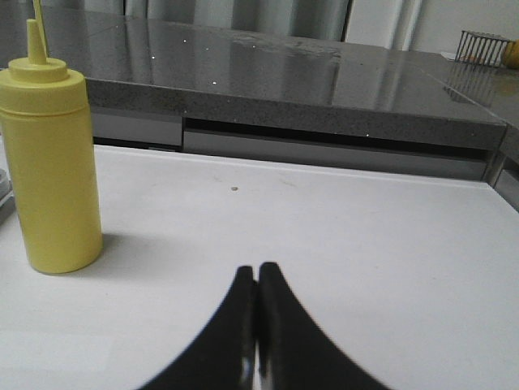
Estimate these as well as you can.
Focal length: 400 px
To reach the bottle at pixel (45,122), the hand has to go left.
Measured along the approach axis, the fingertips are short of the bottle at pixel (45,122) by 17.6 cm.
